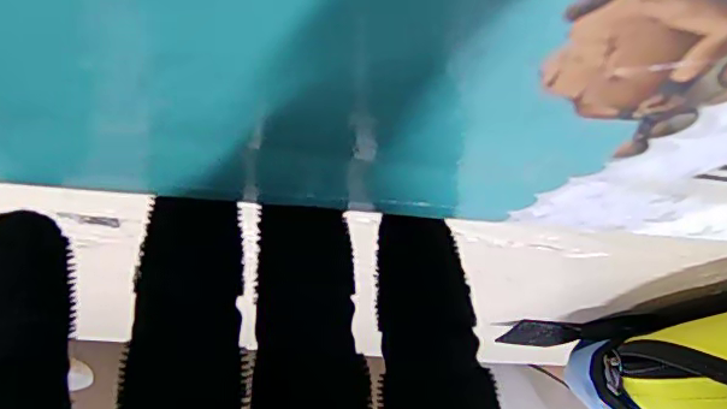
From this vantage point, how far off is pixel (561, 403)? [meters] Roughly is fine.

0.74

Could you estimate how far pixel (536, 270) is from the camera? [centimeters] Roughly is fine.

24

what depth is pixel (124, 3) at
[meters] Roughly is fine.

0.07

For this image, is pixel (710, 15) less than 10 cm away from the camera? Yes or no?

Yes

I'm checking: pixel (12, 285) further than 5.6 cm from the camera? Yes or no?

Yes

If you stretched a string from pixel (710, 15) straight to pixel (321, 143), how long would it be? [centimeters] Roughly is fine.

5

